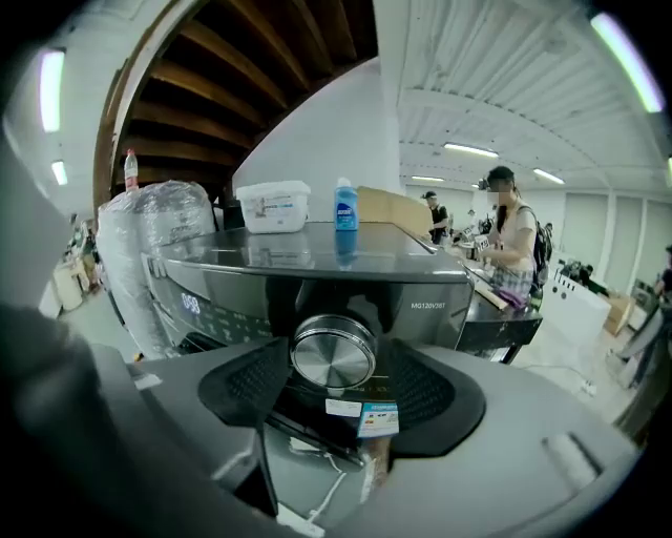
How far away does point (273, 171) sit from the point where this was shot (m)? 1.428
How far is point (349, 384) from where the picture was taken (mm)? 104
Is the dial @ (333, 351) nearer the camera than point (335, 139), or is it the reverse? dial @ (333, 351)
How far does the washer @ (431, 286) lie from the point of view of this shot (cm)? 9.6
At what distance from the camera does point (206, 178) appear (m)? 1.290
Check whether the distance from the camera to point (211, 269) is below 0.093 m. No.
